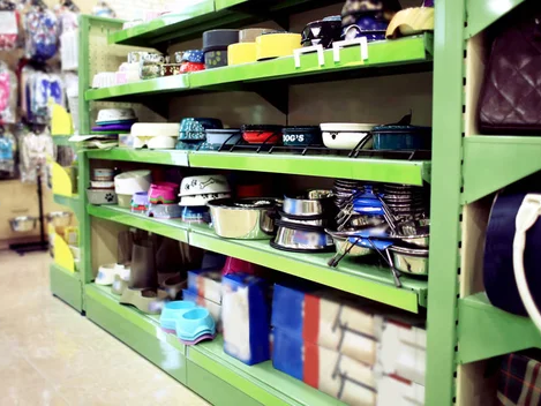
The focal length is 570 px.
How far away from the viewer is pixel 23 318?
3.69m

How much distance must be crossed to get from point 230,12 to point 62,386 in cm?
194

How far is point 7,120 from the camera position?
5.97m

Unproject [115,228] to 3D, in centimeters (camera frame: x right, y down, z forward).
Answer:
(-105, 18, 389)

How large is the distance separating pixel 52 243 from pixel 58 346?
1.77m

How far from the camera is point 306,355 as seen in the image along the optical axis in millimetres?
2172

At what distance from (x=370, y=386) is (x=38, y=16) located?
214 inches

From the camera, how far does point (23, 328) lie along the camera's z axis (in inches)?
138

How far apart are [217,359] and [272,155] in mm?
919

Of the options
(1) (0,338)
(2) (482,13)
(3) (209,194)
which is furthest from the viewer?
(1) (0,338)

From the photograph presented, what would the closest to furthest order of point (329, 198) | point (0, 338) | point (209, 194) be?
point (329, 198) → point (209, 194) → point (0, 338)

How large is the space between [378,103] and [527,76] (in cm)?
108

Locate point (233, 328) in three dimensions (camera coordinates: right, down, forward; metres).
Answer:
(-0.16, 0.53, 2.41)

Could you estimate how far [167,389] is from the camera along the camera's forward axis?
2.62 m

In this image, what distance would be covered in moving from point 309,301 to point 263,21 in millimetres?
1541

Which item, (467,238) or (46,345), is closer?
(467,238)

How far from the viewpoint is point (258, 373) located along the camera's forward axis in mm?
2277

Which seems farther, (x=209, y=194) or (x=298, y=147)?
(x=209, y=194)

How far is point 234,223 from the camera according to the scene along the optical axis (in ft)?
7.95

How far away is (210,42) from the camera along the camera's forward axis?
8.09 feet

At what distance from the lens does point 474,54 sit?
148cm

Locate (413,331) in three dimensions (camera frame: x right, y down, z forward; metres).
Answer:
(0.44, 0.40, 1.75)

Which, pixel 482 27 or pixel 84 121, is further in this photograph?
pixel 84 121
